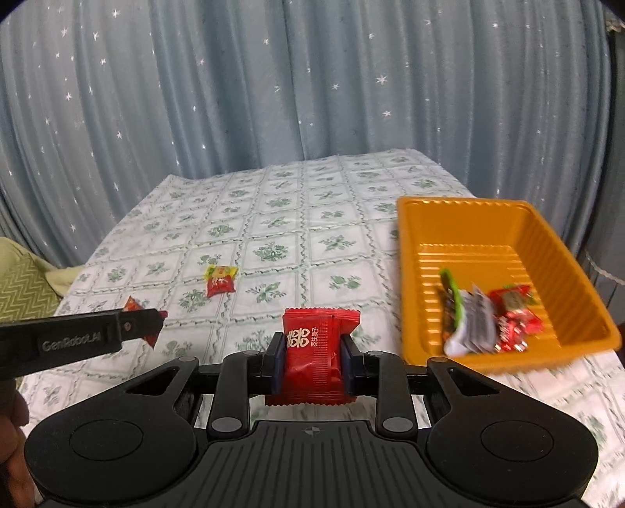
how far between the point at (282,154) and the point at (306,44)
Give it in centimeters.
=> 33.2 centimeters
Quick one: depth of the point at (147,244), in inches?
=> 20.4 inches
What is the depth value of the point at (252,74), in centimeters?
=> 63.7 centimeters
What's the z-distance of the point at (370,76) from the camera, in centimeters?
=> 67.3 centimeters
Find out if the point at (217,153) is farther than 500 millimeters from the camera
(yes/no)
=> yes
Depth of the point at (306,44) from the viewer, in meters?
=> 0.602 meters
